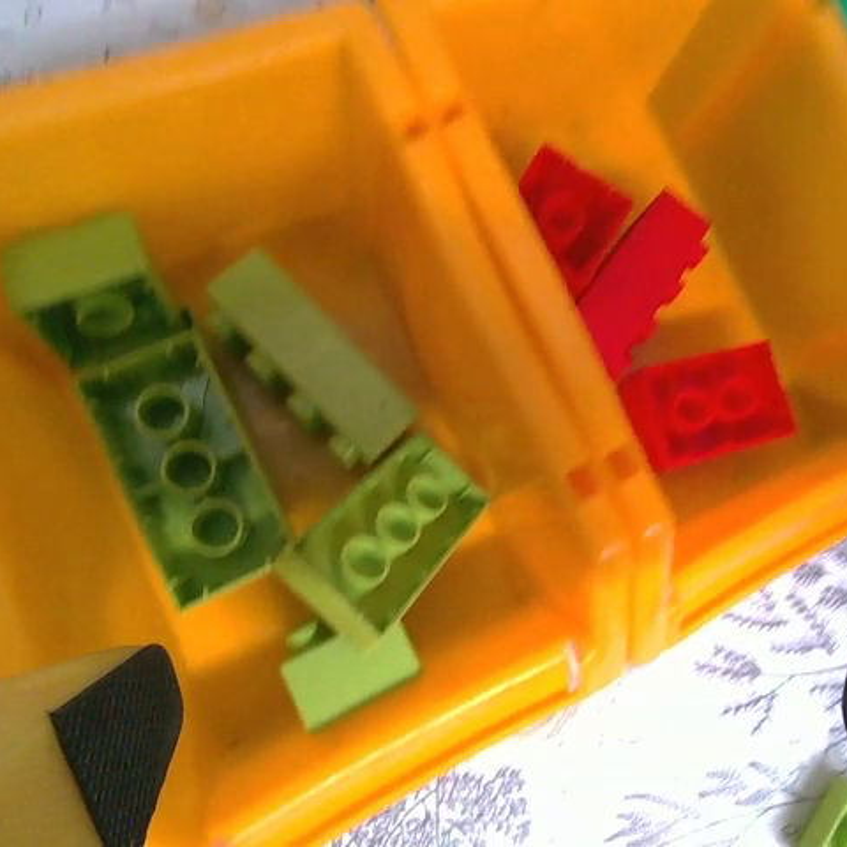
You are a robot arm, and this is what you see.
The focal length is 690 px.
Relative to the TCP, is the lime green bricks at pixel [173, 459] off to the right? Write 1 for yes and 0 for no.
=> 0
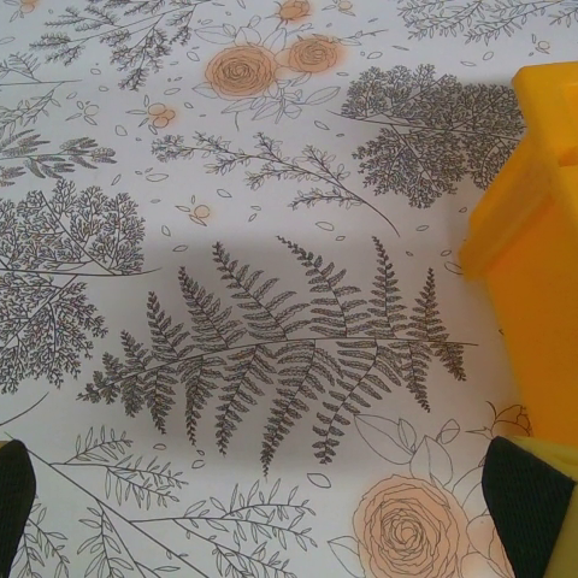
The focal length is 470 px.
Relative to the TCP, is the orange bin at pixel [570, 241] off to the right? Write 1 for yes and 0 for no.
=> 1
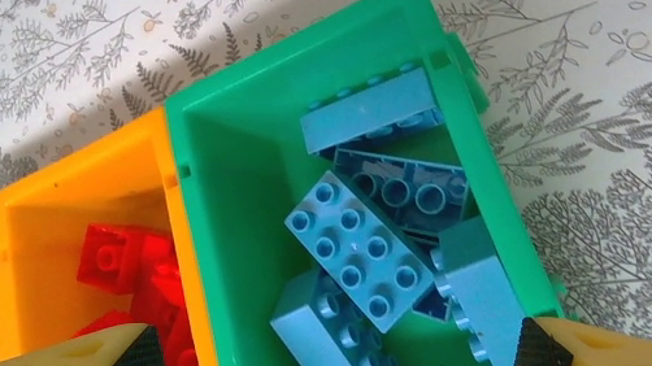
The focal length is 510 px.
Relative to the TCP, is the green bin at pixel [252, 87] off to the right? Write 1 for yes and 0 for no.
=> 0
